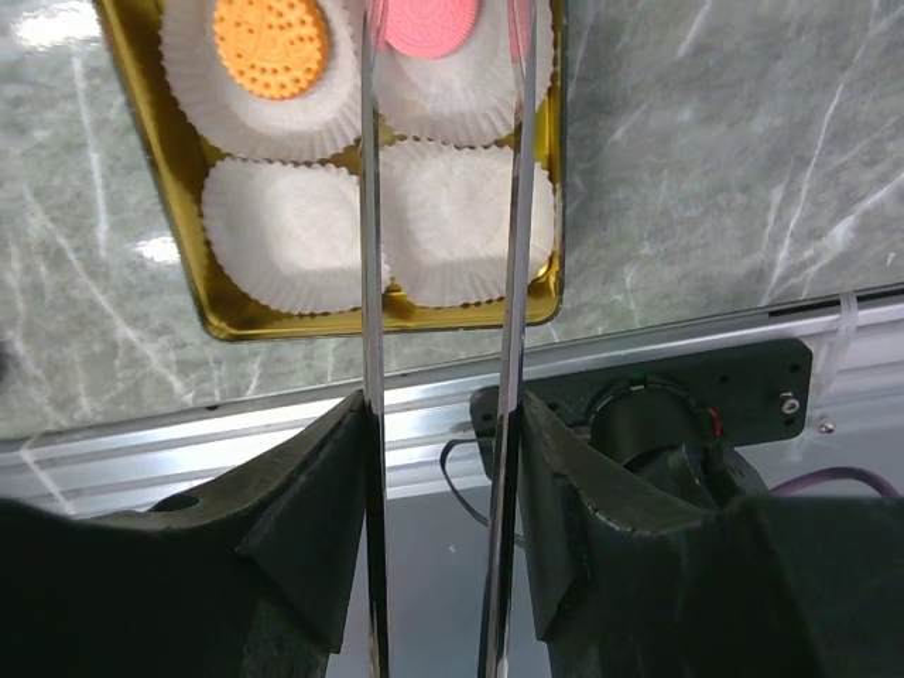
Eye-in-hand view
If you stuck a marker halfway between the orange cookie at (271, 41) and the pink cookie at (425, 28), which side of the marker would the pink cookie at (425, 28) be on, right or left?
right

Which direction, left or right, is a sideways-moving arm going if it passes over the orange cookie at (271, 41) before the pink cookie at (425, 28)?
right

